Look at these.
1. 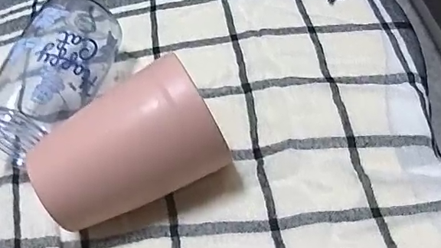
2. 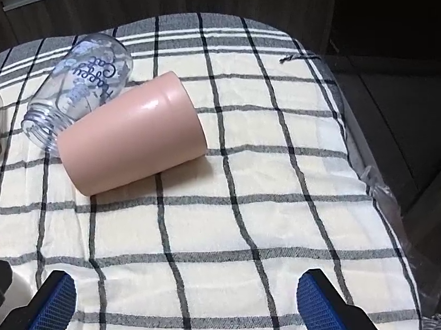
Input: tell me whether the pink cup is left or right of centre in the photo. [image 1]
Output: left
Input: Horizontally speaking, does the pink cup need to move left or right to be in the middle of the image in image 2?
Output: right
